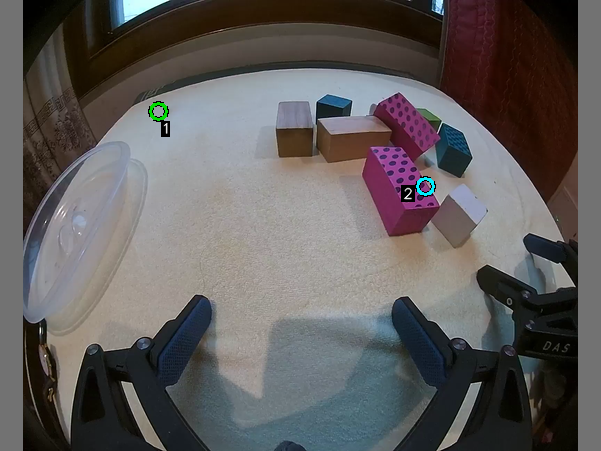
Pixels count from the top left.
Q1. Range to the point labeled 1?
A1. Approximately 26.8cm.

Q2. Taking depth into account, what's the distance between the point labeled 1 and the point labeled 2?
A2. Approximately 40.7cm.

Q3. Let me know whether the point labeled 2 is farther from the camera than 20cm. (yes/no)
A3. No.

